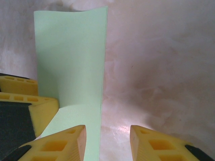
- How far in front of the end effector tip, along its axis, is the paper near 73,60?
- Around 7.1 centimetres.
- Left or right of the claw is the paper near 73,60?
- Left.
